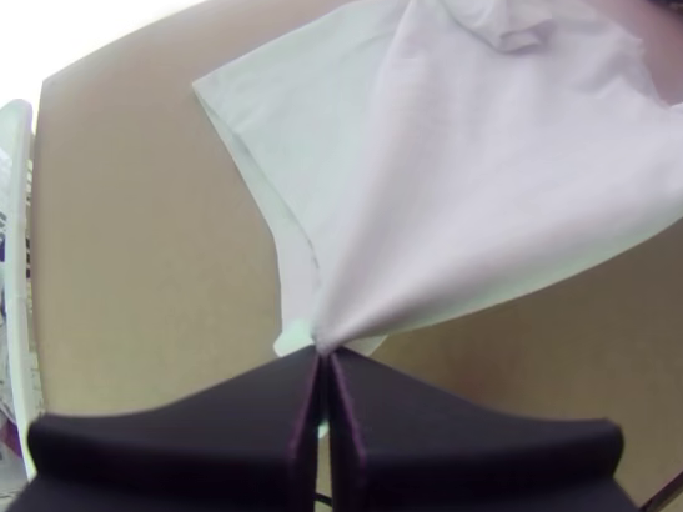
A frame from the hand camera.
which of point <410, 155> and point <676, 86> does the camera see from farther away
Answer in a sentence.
Of point <410, 155> and point <676, 86>, the one with the larger depth is point <676, 86>.
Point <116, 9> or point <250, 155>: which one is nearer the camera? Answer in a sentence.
Of point <116, 9> and point <250, 155>, nearest the camera position is point <250, 155>.
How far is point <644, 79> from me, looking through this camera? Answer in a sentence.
The distance between the camera and point <644, 79> comes out to 39.6cm.
